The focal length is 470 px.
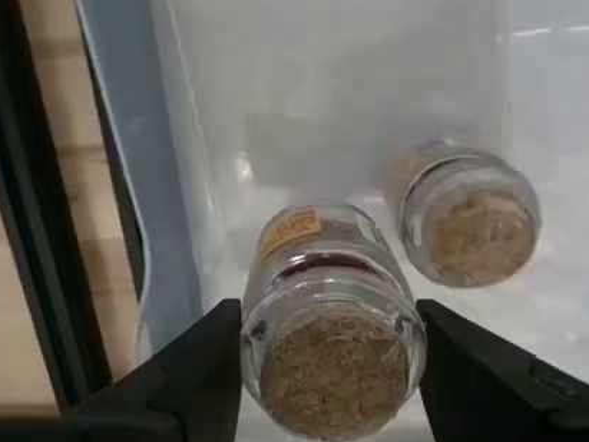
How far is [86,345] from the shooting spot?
8.67 inches

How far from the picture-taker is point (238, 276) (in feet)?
0.698

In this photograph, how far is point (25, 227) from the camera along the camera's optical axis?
20.1 cm

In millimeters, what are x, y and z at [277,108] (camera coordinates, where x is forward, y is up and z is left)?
(190, 45, 7)

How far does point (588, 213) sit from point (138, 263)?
7.35 inches

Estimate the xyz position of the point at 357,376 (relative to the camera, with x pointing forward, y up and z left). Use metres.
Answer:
(0.086, -0.029, -0.012)

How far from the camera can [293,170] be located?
0.643 ft

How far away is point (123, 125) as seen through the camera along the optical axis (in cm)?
18.2

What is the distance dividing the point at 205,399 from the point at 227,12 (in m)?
0.156

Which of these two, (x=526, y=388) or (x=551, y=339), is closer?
(x=526, y=388)

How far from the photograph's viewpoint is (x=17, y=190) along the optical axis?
19.7 cm

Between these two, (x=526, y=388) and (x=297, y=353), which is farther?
(x=297, y=353)

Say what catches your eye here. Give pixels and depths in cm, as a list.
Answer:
- jar (334,340): 8.5 cm

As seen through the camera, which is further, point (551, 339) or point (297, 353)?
point (551, 339)

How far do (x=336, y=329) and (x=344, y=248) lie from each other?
2.4 centimetres

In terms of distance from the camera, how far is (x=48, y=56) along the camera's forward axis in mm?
196

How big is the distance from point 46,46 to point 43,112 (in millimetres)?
27

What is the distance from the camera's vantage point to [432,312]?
0.318 ft
